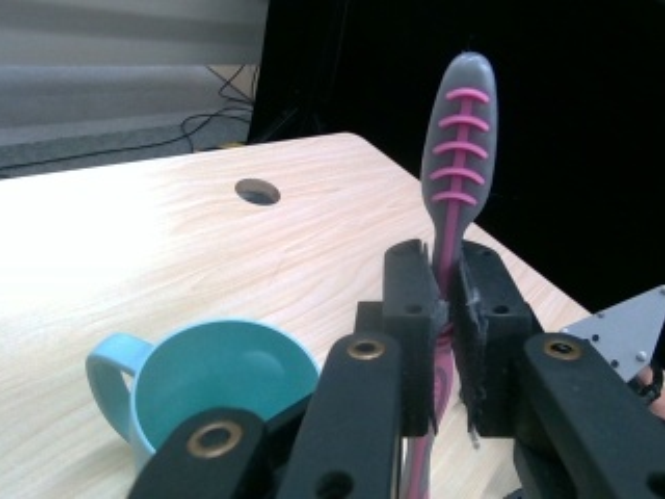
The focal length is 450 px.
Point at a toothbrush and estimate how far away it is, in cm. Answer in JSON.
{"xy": [464, 123], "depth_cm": 9.2}
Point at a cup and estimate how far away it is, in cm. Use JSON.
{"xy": [231, 364], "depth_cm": 25.7}
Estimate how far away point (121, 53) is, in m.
1.35
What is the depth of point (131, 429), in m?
0.19
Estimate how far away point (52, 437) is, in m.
0.26
